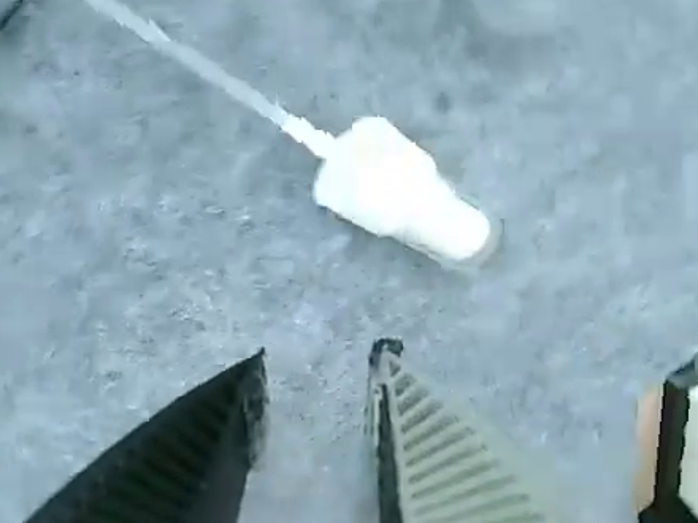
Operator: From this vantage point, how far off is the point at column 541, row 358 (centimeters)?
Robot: 21.0 centimeters
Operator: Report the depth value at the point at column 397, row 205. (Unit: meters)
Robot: 0.172 meters
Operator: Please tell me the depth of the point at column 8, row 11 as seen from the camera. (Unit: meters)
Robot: 0.138 meters
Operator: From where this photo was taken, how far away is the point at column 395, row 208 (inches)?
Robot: 6.8 inches
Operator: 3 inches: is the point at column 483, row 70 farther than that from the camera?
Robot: yes
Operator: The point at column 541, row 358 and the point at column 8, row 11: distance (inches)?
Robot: 6.4 inches
